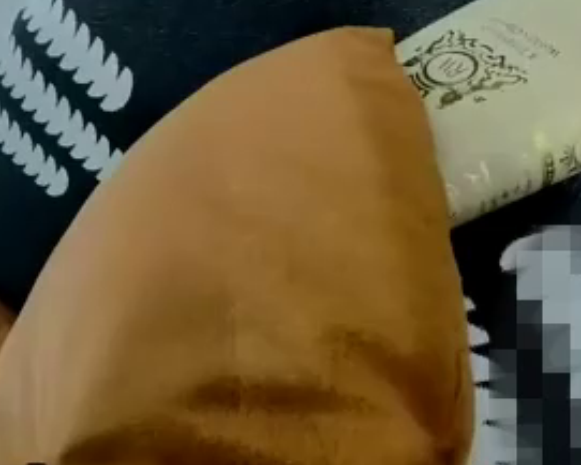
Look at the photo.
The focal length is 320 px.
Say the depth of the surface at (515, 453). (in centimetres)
Depth: 9.8 centimetres.

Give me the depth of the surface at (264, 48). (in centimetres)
24.7 centimetres or so.

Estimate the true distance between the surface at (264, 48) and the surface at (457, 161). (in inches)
Around 6.5 inches.

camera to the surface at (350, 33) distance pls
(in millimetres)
That's 165 millimetres.

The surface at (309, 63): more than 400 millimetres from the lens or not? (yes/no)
No

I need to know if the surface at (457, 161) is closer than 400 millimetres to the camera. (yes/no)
Yes

